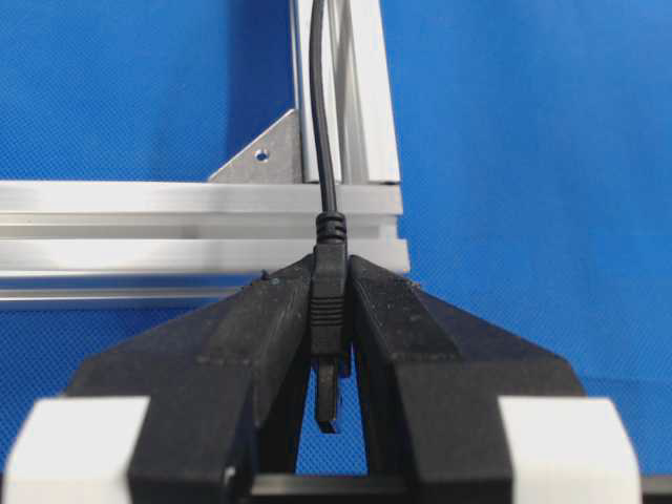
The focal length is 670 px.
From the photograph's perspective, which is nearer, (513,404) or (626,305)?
(513,404)

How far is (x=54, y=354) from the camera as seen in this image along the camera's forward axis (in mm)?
197

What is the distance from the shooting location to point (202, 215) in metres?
0.198

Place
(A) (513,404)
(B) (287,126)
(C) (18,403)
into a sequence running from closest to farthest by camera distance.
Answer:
(A) (513,404) → (C) (18,403) → (B) (287,126)

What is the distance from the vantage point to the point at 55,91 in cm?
23.4

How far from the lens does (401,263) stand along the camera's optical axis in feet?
0.659

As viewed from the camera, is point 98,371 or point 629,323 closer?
point 98,371

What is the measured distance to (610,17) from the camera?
0.969 feet

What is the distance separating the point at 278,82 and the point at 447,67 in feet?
0.227

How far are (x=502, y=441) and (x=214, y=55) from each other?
216mm

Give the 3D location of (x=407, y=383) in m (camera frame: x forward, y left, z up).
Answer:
(0.071, -0.009, -0.014)

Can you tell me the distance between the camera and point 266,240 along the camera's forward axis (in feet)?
0.645

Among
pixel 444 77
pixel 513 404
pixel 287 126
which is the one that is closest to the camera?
pixel 513 404

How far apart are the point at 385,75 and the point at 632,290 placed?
0.384ft

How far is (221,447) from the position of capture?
0.063 m

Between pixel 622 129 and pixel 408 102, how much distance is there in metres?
0.089

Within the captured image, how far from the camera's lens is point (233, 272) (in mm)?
191

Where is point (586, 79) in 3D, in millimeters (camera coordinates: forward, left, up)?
(277, -109, 70)

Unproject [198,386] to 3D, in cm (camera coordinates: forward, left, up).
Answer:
(7.1, 1.3, -1.5)

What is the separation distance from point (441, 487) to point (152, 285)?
5.78 inches

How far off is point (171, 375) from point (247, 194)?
0.132 metres

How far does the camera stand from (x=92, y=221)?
0.641 feet
